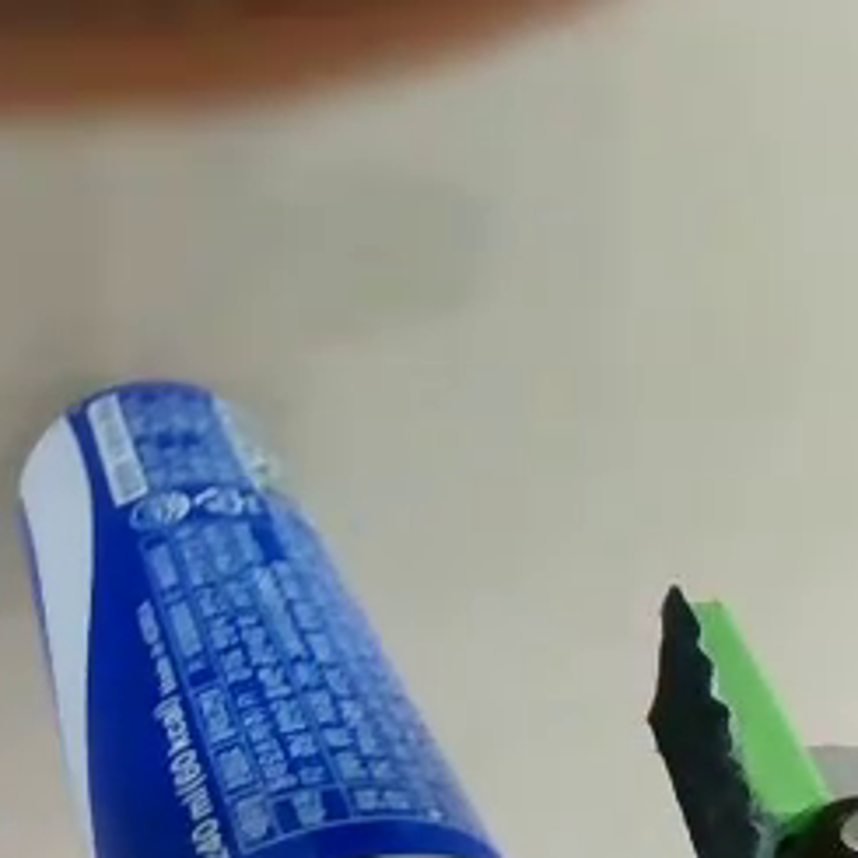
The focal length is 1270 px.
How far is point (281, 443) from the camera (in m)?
0.262
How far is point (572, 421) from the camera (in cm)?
27.9
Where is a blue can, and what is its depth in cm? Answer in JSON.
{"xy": [260, 747], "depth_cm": 14.8}
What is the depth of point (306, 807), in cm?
13.8
